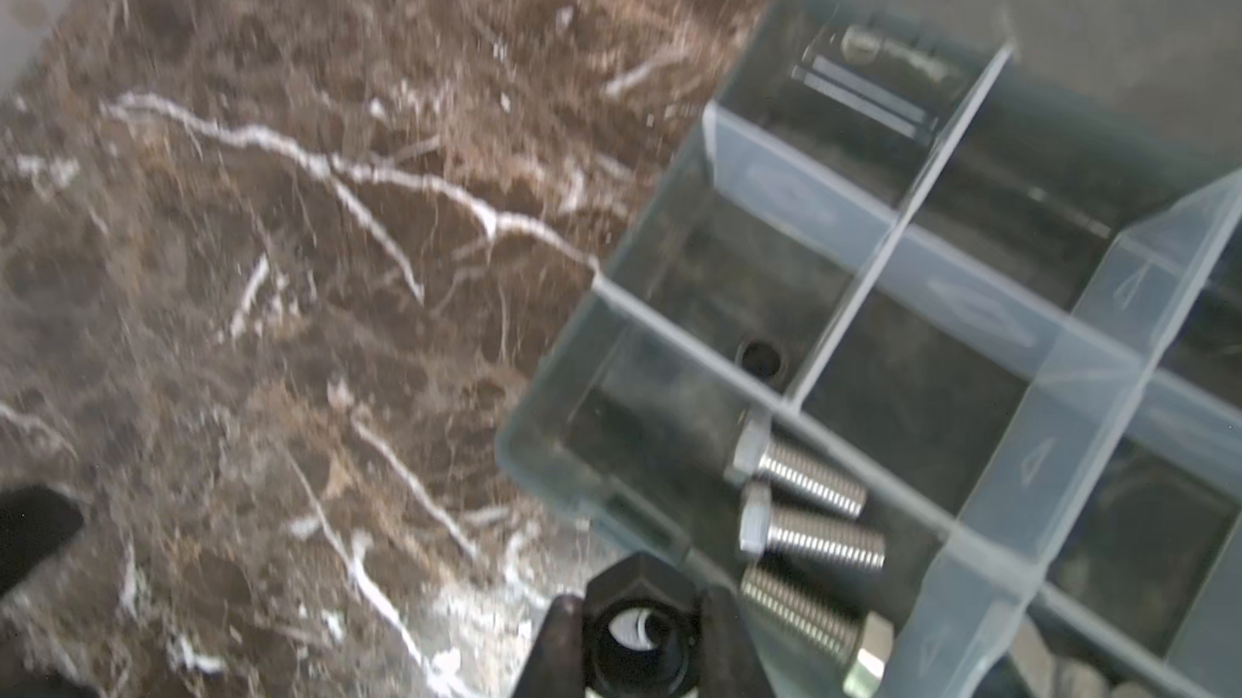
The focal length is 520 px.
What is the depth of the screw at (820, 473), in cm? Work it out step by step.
Physical size ≈ 4.9 cm
Edges: (737, 444), (867, 490)
Size in pixels = √((867 - 737)² + (490 - 444)²) = 138 px
Depth = focal length × physical size / size in pixels = 520 × 4.9 / 138 = 18.5 cm
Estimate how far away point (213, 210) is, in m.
0.271
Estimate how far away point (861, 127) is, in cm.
22.1
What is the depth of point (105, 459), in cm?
25.5
